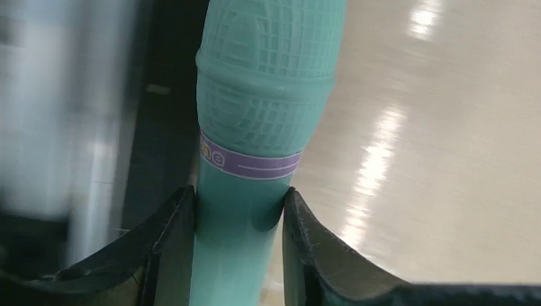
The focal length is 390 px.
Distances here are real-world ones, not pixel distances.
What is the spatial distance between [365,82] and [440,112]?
0.03 meters

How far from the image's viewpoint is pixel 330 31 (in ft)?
0.35

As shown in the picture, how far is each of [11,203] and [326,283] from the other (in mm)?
160

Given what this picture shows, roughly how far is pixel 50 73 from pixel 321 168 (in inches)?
4.54

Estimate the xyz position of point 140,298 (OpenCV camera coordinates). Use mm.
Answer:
(-24, 27, 72)

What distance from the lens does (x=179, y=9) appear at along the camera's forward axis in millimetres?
142

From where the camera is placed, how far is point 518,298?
0.03 m

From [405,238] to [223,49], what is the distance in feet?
0.43

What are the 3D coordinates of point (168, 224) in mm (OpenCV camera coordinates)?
(-27, 19, 102)

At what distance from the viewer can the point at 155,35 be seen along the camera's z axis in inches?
5.70

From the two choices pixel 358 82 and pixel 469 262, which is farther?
pixel 469 262

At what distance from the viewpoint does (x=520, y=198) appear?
6.98 inches

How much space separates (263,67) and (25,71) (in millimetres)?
100

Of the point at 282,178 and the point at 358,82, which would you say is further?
the point at 358,82

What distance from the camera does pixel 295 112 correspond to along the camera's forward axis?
0.11 metres

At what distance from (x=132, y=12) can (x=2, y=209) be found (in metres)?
0.11

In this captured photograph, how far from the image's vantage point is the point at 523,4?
0.468 feet

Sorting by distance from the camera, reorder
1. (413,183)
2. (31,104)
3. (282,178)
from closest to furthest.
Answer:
(282,178)
(31,104)
(413,183)

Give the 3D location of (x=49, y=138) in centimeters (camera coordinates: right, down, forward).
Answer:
(-9.1, -0.6, 15.7)

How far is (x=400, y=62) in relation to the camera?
0.495 feet

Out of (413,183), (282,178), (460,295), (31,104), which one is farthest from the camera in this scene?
(413,183)

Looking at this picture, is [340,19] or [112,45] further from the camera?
[112,45]

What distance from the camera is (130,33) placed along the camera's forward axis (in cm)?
14.3
